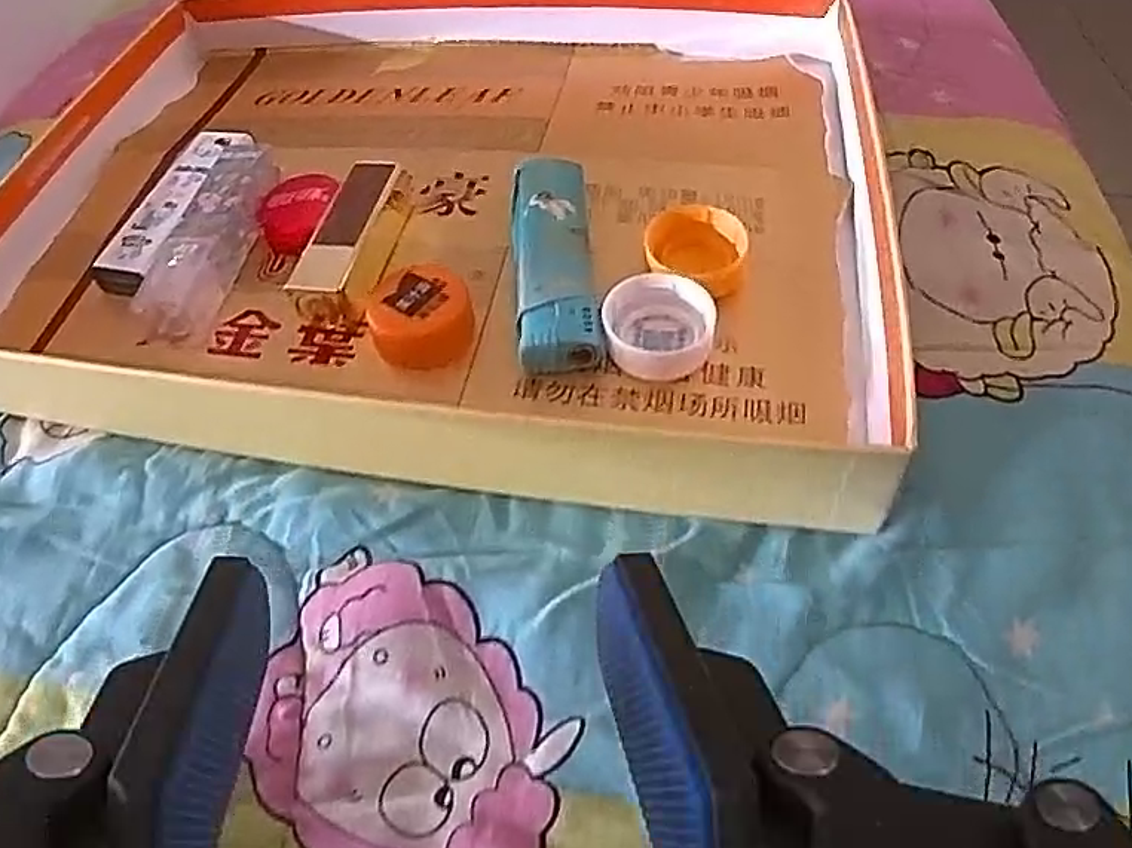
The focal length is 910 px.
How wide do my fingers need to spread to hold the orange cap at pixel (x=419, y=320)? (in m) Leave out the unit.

0.030

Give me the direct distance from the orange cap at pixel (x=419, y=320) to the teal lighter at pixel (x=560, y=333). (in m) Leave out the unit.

0.039

